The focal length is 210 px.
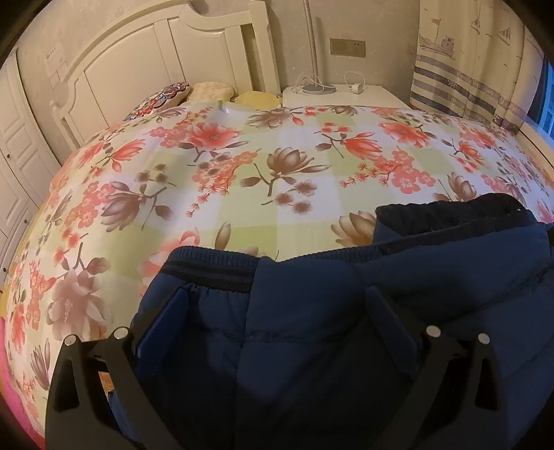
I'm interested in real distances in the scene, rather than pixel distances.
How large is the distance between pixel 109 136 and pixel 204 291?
34.8 cm

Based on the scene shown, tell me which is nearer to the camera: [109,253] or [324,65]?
[109,253]

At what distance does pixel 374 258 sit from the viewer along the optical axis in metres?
0.11

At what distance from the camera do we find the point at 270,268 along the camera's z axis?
111mm

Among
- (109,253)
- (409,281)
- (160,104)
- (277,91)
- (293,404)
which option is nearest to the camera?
(293,404)

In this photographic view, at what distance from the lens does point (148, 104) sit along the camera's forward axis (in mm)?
581

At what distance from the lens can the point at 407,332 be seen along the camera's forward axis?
0.207 feet

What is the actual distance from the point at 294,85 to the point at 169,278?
1.01m

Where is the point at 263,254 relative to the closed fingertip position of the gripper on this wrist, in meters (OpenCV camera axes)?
(-0.009, -0.014, 0.030)

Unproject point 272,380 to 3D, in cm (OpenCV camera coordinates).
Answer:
(-0.1, 7.3, 8.2)

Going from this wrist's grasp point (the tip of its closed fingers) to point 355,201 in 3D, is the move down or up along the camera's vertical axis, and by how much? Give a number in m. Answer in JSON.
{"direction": "up", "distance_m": 0.058}

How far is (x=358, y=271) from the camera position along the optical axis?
107mm

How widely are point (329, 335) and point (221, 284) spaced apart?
0.06 metres

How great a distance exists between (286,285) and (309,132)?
22.7 cm

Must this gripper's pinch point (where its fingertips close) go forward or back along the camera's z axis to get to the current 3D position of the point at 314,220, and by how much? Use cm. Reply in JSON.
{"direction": "forward", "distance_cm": 4.4}

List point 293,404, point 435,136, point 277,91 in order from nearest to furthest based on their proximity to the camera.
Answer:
point 293,404
point 435,136
point 277,91

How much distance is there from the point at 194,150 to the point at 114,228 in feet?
0.49

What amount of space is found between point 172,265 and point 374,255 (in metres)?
0.12

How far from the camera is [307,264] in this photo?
11.2 cm

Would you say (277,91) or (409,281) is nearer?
(409,281)

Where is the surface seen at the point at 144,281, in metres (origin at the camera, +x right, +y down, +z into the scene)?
(-0.111, 0.046, 0.152)

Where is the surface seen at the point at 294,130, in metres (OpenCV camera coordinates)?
(0.026, -0.133, 0.273)

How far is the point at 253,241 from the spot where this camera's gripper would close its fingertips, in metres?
0.05

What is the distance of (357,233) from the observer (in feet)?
0.53

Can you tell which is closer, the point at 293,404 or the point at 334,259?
the point at 293,404

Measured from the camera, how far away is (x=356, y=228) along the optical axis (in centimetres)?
16.3

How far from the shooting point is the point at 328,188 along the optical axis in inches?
7.69
